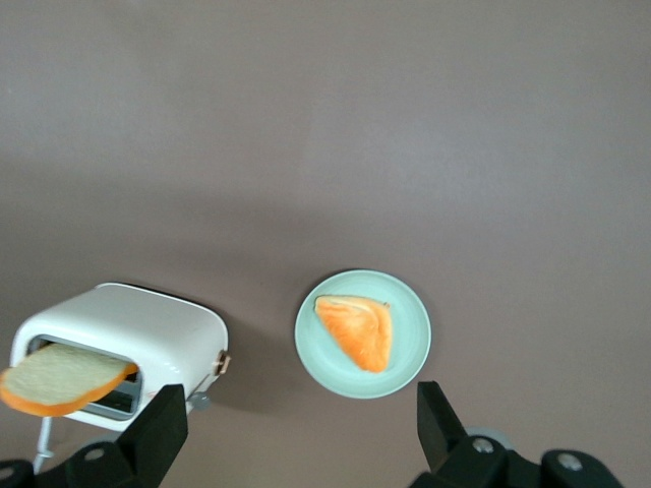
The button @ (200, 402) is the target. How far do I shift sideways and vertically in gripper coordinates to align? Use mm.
left: 152 millimetres and down: 183 millimetres
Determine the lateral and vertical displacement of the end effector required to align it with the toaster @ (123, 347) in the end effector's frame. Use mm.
left: 238 millimetres and down: 108 millimetres
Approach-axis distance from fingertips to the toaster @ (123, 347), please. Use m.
0.297 metres
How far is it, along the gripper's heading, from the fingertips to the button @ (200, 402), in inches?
12.1 inches
